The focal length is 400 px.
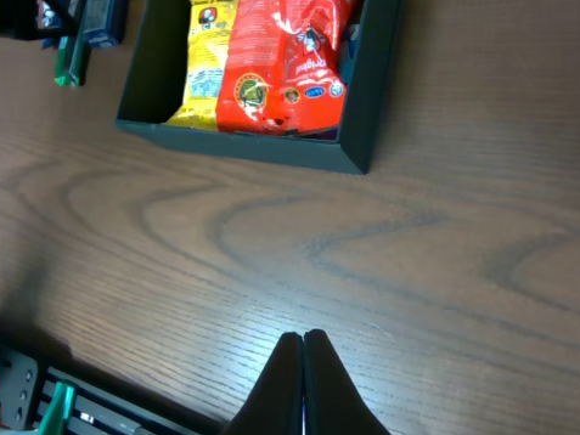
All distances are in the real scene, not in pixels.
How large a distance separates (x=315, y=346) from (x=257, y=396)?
0.069 feet

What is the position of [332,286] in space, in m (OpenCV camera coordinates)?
(0.034, 0.055, 0.316)

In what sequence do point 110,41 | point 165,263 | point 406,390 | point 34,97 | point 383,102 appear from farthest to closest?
1. point 34,97
2. point 110,41
3. point 165,263
4. point 383,102
5. point 406,390

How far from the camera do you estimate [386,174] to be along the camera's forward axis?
312 mm

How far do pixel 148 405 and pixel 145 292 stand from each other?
0.337 feet

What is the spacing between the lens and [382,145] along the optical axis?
0.317m

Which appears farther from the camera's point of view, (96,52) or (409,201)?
(96,52)

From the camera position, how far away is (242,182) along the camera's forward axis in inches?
14.20

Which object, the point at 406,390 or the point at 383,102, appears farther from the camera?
the point at 383,102

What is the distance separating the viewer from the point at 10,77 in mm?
517

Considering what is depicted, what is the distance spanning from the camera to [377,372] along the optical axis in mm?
293

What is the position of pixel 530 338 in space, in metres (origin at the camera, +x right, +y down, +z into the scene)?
(0.161, 0.081, 0.259)

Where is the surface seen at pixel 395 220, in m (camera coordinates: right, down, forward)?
(0.082, 0.002, 0.304)

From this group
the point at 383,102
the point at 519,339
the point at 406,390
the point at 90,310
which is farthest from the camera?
the point at 90,310

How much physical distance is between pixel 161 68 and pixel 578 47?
32.9 centimetres

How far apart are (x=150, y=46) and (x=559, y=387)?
15.74 inches

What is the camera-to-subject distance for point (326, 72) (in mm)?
265

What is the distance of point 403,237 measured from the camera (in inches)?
11.82

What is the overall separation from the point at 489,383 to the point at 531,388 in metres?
0.026

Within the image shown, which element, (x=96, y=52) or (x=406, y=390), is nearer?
(x=406, y=390)

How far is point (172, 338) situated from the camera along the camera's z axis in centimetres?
36.6

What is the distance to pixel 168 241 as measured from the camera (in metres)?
0.383

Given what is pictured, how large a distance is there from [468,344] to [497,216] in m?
0.093
